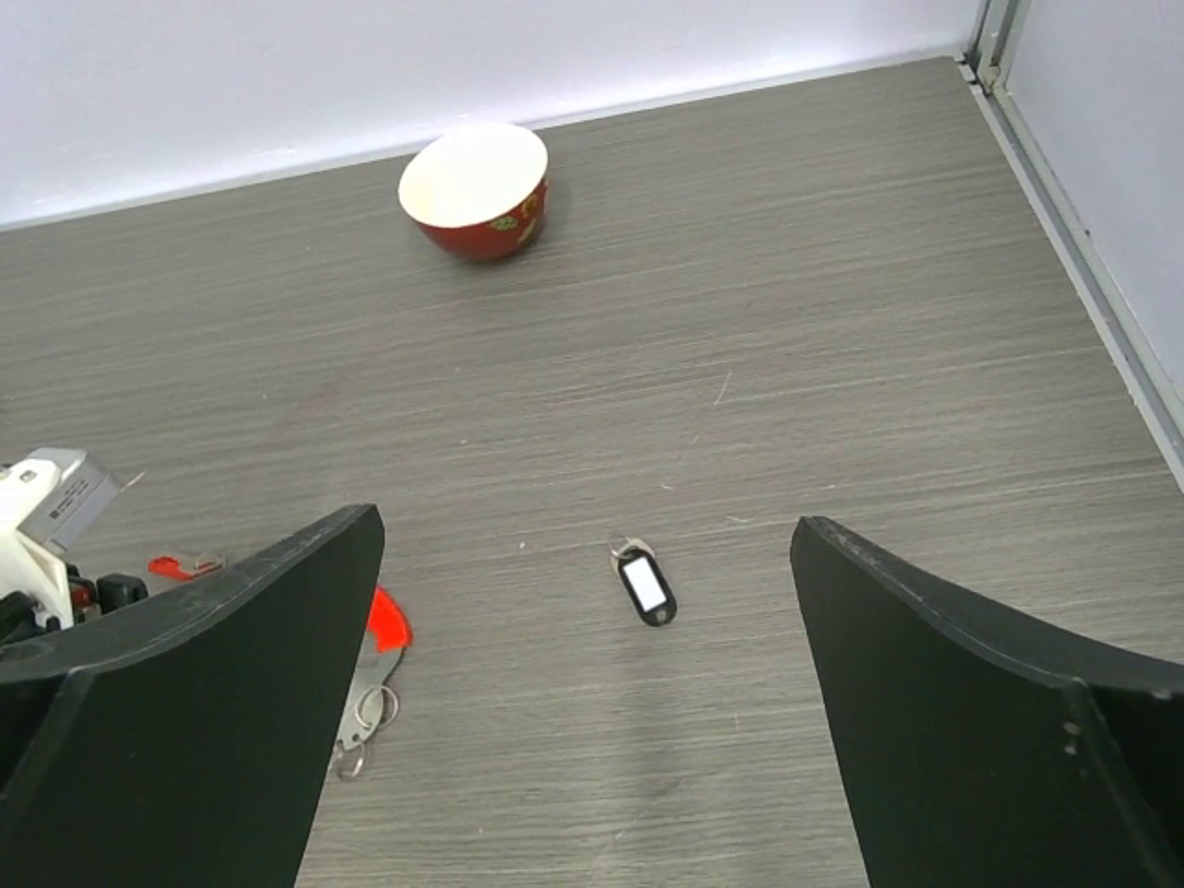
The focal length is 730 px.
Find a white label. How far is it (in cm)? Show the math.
Location: (639, 572)
Endpoints: (634, 561), (656, 608)
Span in pixels = sqrt((656 - 634)^2 + (608 - 561)^2) = 52 px
True span ≈ 3.0 cm
Depth = focal length * true span / span in pixels = 730 * 3.0 / 52 = 42.1 cm
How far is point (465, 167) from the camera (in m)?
0.576
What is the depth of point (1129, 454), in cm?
40.9
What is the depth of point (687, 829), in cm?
35.0
